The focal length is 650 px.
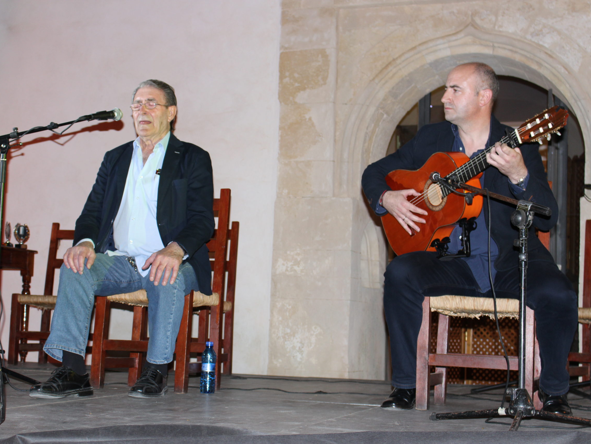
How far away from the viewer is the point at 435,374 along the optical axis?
265 cm

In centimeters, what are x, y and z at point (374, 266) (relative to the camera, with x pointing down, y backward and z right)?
(31, -448, 54)

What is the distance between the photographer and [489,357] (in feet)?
8.22

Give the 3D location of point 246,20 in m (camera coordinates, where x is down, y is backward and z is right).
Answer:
(-1.45, -4.66, -0.35)

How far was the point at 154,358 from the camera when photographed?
2639 millimetres

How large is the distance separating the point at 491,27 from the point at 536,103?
3109 millimetres

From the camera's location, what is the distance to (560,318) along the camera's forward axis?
229cm

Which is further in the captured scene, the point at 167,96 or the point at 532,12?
the point at 532,12

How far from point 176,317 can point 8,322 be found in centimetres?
278

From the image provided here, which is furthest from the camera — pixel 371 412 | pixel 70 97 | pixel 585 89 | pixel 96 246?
pixel 70 97

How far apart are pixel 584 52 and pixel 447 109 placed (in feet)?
6.14

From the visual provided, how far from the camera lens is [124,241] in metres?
2.86

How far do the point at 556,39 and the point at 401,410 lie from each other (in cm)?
277

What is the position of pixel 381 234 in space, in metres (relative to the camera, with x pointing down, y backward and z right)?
(0.09, -4.55, 0.60)

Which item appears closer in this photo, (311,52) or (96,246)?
(96,246)

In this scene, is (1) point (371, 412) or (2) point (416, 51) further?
(2) point (416, 51)

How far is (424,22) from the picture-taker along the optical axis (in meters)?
4.30

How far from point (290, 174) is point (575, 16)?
2051mm

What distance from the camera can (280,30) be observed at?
180 inches

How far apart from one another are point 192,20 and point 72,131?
48.7 inches

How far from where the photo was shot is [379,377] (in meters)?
4.48

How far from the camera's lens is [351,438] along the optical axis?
1617 mm

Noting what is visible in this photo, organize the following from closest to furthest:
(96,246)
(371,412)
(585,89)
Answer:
(371,412) < (96,246) < (585,89)
